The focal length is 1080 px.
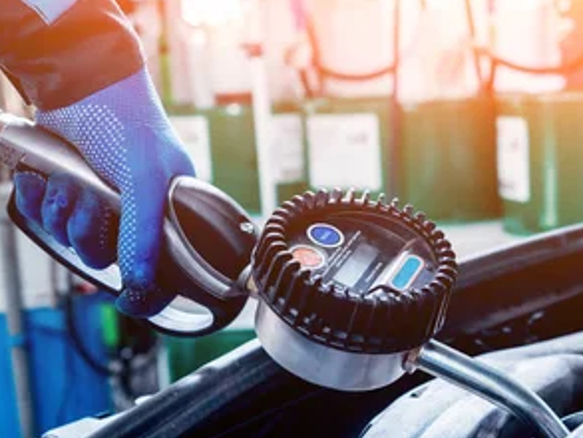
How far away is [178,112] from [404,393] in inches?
143

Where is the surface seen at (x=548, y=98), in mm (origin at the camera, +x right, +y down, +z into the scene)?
(871, -408, 3669)

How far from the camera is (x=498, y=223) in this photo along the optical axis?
174 inches

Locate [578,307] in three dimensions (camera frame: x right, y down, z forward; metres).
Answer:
(0.40, 0.12, 1.50)

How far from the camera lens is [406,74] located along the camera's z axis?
4.77 meters

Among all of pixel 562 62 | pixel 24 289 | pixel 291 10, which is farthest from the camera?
pixel 291 10

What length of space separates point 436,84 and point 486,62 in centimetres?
23

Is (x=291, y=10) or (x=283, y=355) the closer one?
(x=283, y=355)

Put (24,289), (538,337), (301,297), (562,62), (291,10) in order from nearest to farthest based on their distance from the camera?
(301,297)
(538,337)
(24,289)
(562,62)
(291,10)

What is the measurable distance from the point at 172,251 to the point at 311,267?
20 cm

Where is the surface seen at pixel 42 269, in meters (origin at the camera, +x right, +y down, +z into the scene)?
(-0.59, 0.12, 2.58)

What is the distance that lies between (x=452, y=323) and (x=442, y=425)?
38 cm

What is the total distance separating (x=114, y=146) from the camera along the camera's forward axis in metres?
1.13

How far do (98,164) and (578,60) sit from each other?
2985 mm

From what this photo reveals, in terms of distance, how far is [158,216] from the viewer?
1.07m

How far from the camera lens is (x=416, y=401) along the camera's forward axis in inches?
41.4

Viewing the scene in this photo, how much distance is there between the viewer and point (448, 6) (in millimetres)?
4748

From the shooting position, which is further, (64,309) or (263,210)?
(263,210)

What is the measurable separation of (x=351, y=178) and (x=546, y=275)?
9.91 ft

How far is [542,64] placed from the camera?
4231mm

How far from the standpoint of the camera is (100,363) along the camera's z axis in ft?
8.73

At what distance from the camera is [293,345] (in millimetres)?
877

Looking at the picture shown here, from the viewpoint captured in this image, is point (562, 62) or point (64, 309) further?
point (562, 62)
